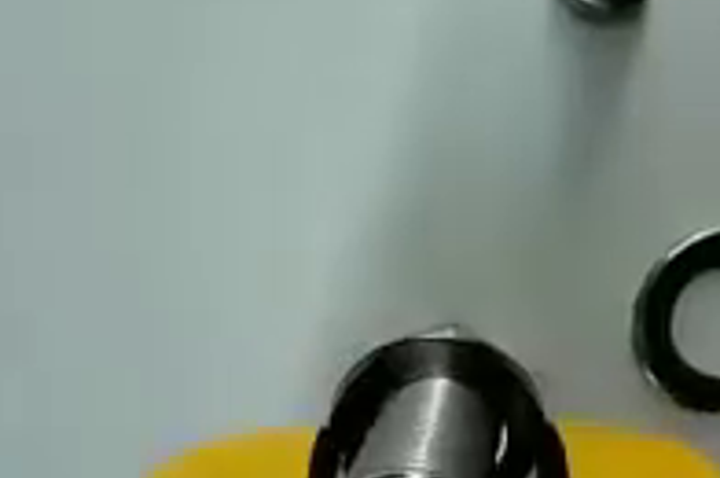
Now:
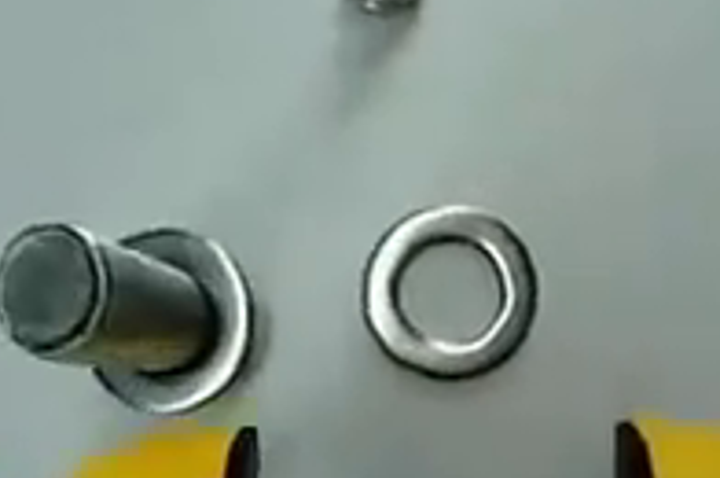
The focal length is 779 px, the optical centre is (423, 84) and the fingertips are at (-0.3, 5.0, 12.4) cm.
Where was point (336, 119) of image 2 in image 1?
[575, 148]
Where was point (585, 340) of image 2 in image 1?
out of view
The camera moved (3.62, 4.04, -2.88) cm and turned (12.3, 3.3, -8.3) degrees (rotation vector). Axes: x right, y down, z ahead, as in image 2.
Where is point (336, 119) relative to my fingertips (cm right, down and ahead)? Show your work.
Same point in image 1: (575, 148)
Lens distortion: small
With the camera's turn undone = (575, 148) rotated by (-12.3, -3.3, 8.3) degrees = (511, 339)
Parallax in y = 339 - 119 = 220 px
Pixels from centre = 339 - 84 = 255 px
Depth = (focal length * move down - pixels from centre * move ahead) / parallax = (779 * 4.04 - 255 * (-2.88)) / 220 = (3147.16 - (-734.4)) / 220 = 3881.56 / 220 = 17.6 cm
Right of the camera = (x - centre x) * depth / focal length = (336 - 423) * 17.6 / 779 = -2.0 cm
Down from the camera = (y - centre y) * depth / focal length = (119 - 84) * 17.6 / 779 = 0.8 cm
Offset = (right, down, depth) - fingertips = (-2.0, 0.8, 17.6) - (-0.3, 5.0, 12.4) = (-1.7, -4.2, 5.2) cm
If I closed now, would that point be between the fingertips? no
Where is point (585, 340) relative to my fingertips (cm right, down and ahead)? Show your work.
Same point in image 1: out of view, so can't triangulate
Depth: about 15.7 cm
Right of the camera: about 3.4 cm
Down from the camera: about 5.4 cm
Offset = (right, down, depth) - fingertips = (3.4, 5.4, 15.7) - (-0.3, 5.0, 12.4) = (3.7, 0.4, 3.3) cm
If I closed now, would that point be between the fingertips? no
